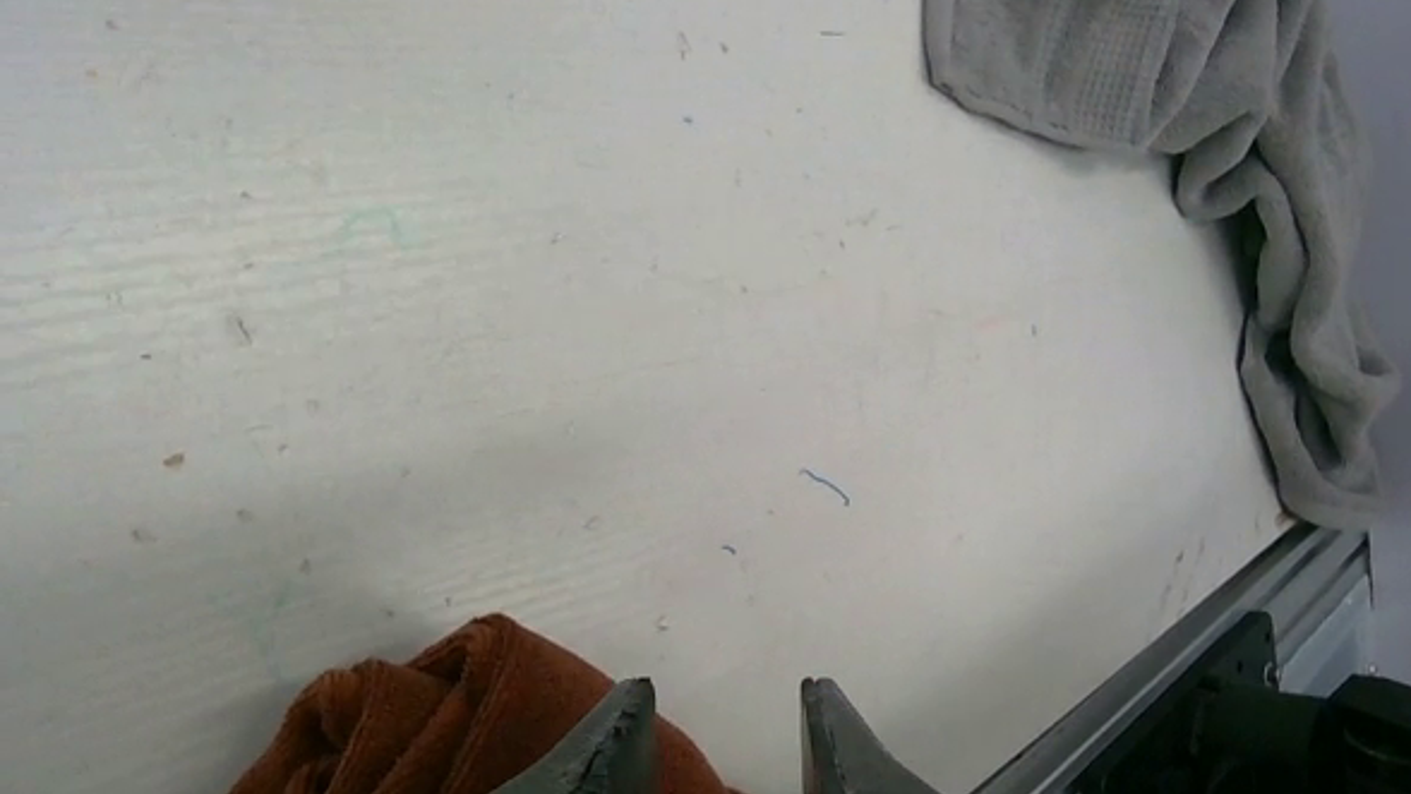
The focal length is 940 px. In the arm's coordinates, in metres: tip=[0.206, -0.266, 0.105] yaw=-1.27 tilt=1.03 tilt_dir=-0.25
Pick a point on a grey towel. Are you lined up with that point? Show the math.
Grey towel: pixel (1189, 56)
Where the gripper would land if lowered vertically: (566, 655)
Offset right in the image ≈ 0.285 m
Offset up in the image ≈ 0.217 m
Image right, in the arm's axes = (cos(yaw), sin(yaw)) = (cos(-1.27), sin(-1.27)) = (0.296, -0.955)
Image up, in the arm's axes = (-sin(yaw), cos(yaw)) = (0.955, 0.296)
Move = offset right × image right + offset up × image up = 0.285 × (0.296, -0.955) + 0.217 × (0.955, 0.296) = (0.292, -0.208) m
New position = tip + move = (0.206, -0.266) + (0.292, -0.208) = (0.498, -0.474) m
Distance to move = √(0.292² + (-0.208)²) = 0.359 m
Lined up (within 0.02 m)? 0.359 ≥ 0.02, so no
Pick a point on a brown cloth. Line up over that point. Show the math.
Brown cloth: pixel (385, 747)
Where the gripper would land if lowered vertically: (566, 655)
Offset right in the image ≈ -0.032 m
Offset up in the image ≈ -0.015 m
Image right, in the arm's axes = (cos(yaw), sin(yaw)) = (cos(-1.27), sin(-1.27)) = (0.296, -0.955)
Image up, in the arm's axes = (-sin(yaw), cos(yaw)) = (0.955, 0.296)
Move = offset right × image right + offset up × image up = -0.032 × (0.296, -0.955) + (-0.015) × (0.955, 0.296) = (-0.024, 0.026) m
New position = tip + move = (0.206, -0.266) + (-0.024, 0.026) = (0.182, -0.240) m
Distance to move = √((-0.024)² + 0.026²) = 0.035 m
Lined up before the move (within 0.02 m)? 0.035 ≥ 0.02, so no
